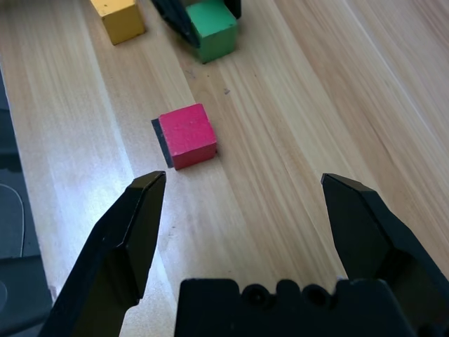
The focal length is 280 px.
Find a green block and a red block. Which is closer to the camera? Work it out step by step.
Green block: at (214, 22), depth ~ 27.0 cm
Red block: at (189, 135), depth ~ 23.1 cm
Depths: 23.1 < 27.0
Closer to the camera: red block
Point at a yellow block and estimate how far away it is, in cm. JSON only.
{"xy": [121, 15], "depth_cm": 27.2}
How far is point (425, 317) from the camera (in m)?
0.071
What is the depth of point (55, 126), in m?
0.261
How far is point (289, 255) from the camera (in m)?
0.239
